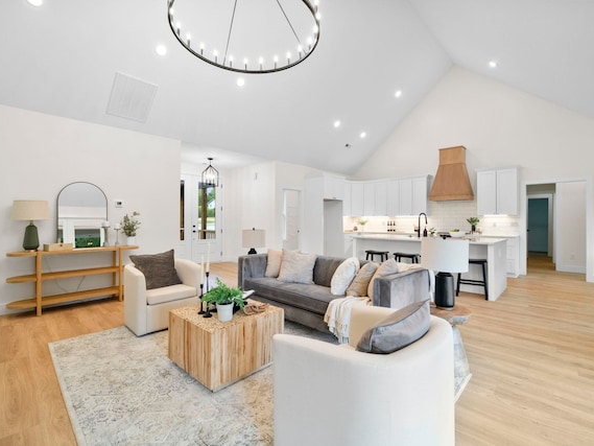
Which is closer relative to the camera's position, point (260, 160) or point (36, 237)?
point (36, 237)

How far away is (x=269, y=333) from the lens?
2.56 m

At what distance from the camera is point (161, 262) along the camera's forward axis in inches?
146

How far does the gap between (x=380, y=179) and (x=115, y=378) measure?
798cm

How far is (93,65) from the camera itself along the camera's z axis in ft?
12.6

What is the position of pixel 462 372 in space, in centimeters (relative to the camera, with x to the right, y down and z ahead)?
(133, 119, 236)

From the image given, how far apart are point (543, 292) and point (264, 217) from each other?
5871mm

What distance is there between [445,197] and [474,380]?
231 inches

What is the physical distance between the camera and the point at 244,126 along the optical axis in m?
5.85

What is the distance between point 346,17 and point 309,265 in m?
3.97

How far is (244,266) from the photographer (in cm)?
412

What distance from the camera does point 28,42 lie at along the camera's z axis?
340 centimetres

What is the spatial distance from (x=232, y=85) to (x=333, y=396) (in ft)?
15.8

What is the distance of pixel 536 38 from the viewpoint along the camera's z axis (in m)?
4.46

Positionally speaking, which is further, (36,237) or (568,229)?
(568,229)

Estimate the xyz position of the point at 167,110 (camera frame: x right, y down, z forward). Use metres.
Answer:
(-2.14, -1.86, 4.84)

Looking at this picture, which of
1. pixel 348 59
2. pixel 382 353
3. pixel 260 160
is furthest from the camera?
pixel 260 160

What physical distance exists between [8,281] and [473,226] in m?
8.61

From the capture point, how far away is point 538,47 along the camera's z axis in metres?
4.67

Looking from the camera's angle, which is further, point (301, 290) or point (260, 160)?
point (260, 160)

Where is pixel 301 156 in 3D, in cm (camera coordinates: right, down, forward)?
(11, -171, 754)

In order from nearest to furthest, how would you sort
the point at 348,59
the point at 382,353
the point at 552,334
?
the point at 382,353
the point at 552,334
the point at 348,59

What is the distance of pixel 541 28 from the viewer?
4.20 metres
